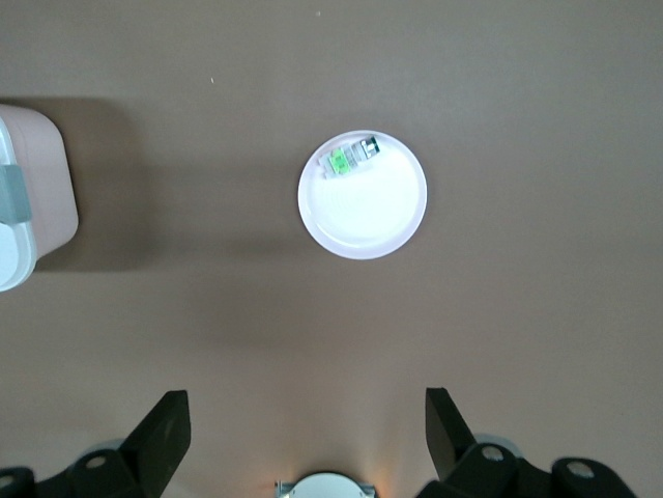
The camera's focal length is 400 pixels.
In camera coordinates, the plate located at [369, 212] has a depth of 596 mm.
In camera coordinates, the component located at [350, 160] has a depth of 548 mm.
In camera coordinates, the box located at [26, 197] has a depth of 453 mm.
